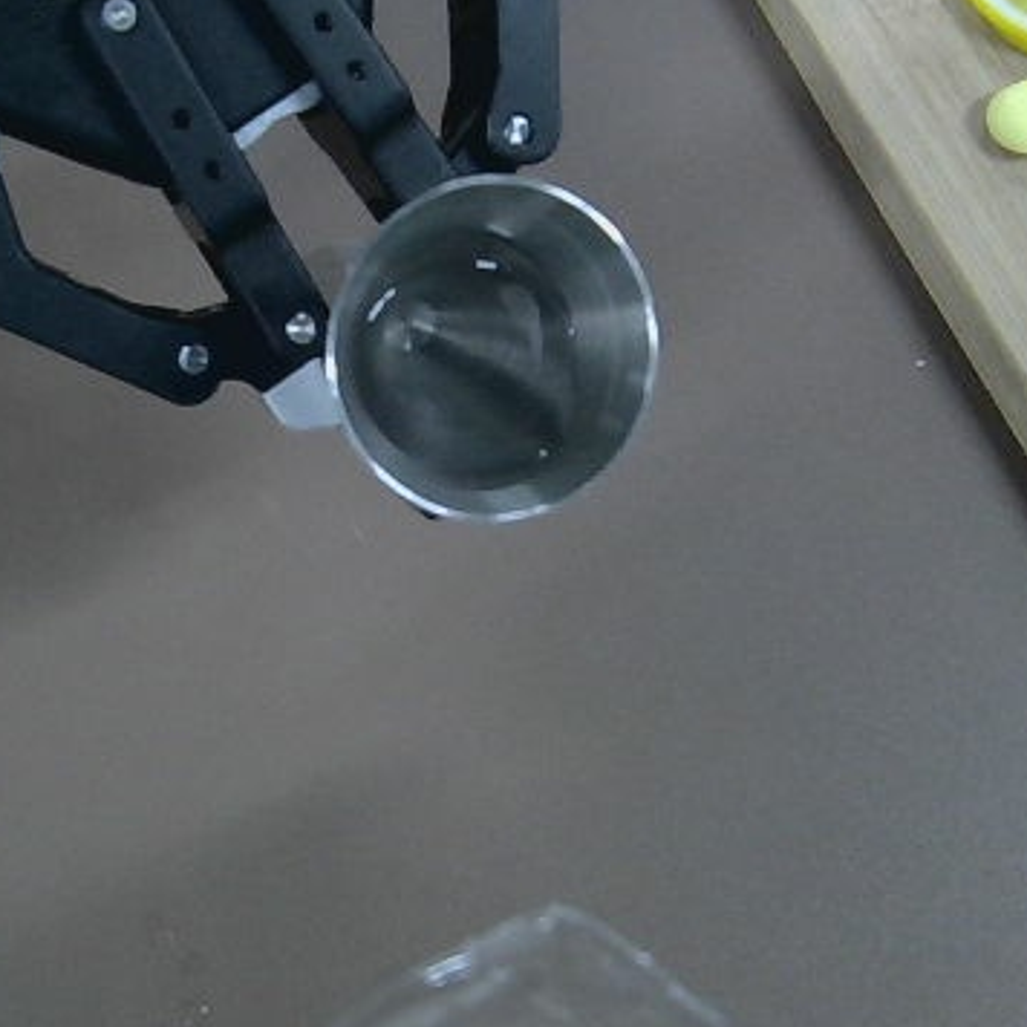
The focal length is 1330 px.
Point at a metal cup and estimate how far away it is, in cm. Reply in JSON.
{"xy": [497, 330], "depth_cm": 20.7}
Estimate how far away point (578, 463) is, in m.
0.196
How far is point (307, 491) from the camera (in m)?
0.368
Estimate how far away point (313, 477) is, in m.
0.369
